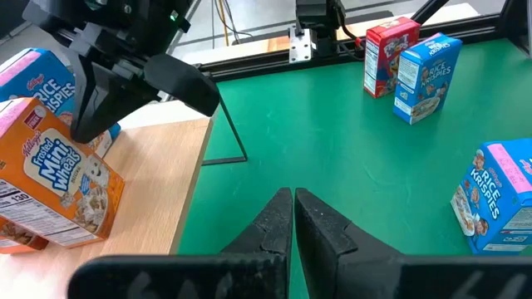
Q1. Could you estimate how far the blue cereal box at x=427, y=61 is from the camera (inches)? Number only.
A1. 14.5

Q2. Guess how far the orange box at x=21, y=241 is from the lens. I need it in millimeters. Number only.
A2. 245

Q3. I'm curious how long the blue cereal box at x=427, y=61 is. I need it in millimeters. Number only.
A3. 135

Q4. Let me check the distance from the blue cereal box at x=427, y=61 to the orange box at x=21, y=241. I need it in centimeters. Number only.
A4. 50.7

